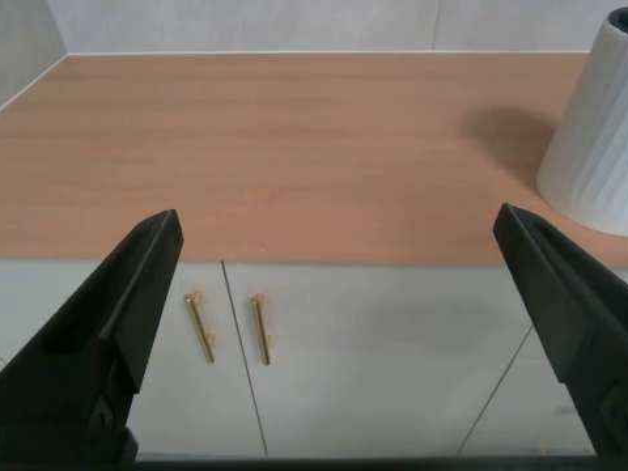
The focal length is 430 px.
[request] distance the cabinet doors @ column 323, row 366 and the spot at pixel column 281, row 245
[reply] Roughly 28.7 cm
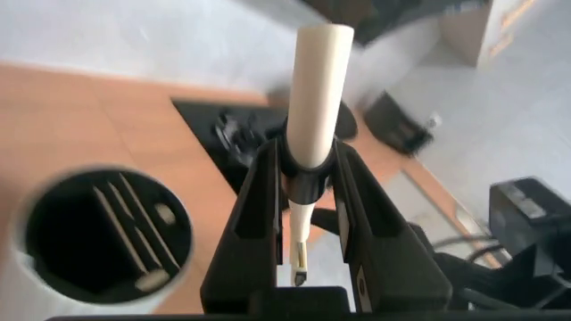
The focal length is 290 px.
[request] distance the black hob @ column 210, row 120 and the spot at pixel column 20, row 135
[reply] Roughly 43.1 cm
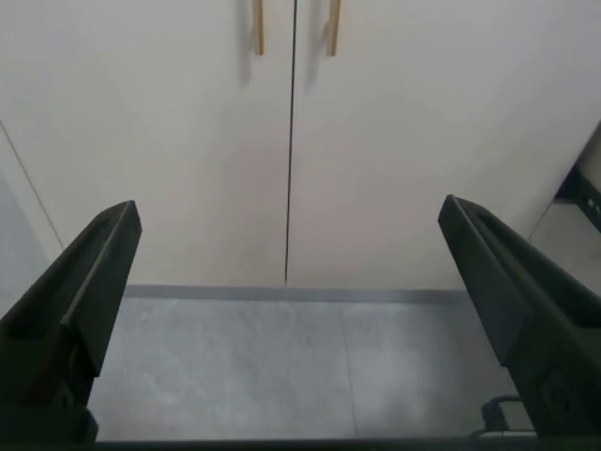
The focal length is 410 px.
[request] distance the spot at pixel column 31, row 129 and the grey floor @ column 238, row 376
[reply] Roughly 57.2 cm
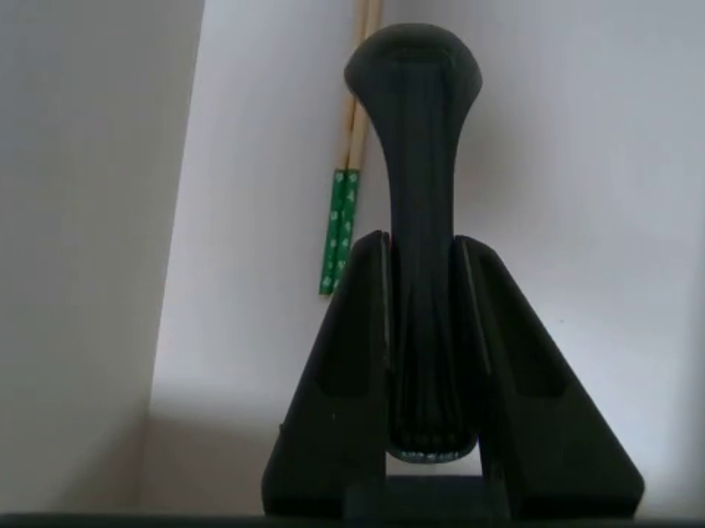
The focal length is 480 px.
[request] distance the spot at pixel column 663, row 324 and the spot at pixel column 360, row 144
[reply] Roughly 20.3 cm
